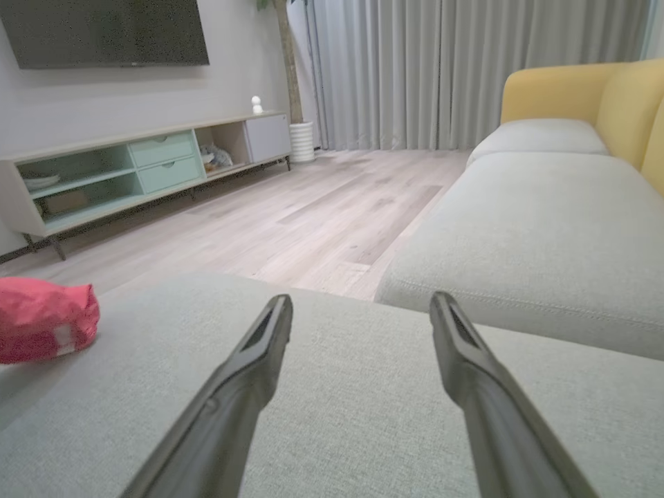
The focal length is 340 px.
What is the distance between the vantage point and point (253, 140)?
9.068 feet

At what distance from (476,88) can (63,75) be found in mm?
3111

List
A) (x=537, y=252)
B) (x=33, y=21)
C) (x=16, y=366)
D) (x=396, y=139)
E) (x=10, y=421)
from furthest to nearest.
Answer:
1. (x=396, y=139)
2. (x=33, y=21)
3. (x=537, y=252)
4. (x=16, y=366)
5. (x=10, y=421)

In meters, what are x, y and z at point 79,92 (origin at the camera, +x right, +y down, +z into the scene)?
(-1.450, -0.899, 2.092)

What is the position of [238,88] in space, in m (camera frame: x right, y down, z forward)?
(-0.782, -1.360, 3.066)

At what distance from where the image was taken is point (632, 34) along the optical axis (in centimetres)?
252.1

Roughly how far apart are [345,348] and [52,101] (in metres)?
2.42

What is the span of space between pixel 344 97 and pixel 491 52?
59.16 inches

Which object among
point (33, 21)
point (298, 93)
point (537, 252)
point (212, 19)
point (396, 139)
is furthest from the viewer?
point (396, 139)

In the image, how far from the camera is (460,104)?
10.833ft

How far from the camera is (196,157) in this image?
235.9cm

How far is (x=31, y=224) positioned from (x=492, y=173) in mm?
2035

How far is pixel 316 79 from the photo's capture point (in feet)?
12.78

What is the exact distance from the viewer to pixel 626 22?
2.51 meters

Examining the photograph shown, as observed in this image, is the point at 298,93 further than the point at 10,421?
Yes

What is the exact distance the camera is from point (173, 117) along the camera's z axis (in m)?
2.60

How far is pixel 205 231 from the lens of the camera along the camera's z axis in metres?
1.97

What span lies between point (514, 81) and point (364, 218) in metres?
1.68

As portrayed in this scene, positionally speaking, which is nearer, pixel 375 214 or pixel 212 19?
pixel 375 214

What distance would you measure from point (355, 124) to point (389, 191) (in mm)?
1853

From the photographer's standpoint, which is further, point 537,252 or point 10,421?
point 537,252

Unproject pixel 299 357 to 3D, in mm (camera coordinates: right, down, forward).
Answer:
(-35, 116, 361)

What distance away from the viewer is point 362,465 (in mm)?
237
